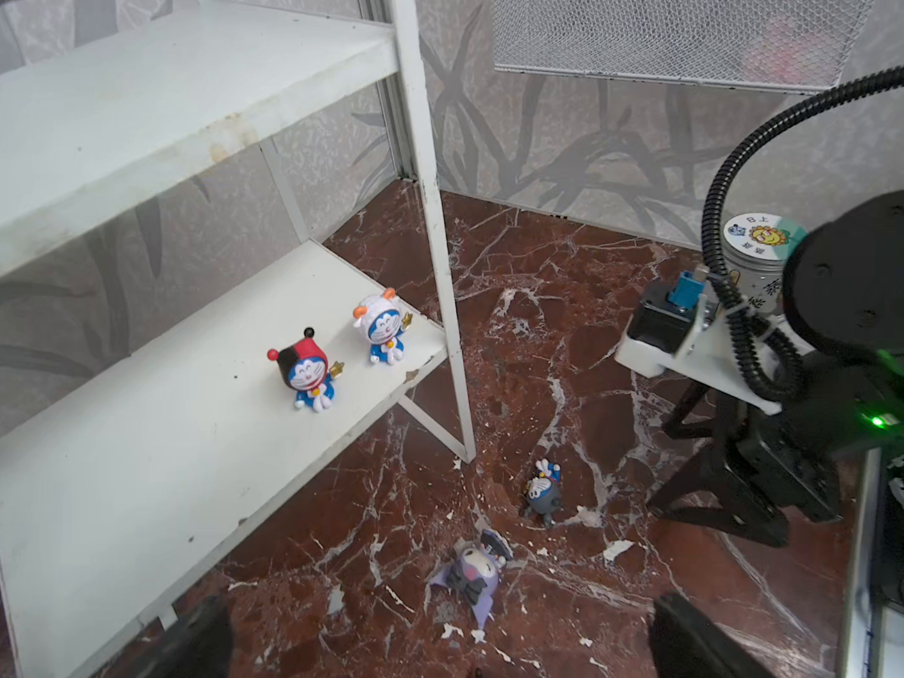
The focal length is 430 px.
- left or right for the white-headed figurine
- left
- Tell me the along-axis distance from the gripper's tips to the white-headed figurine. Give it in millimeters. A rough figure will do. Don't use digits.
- two hundred one millimetres
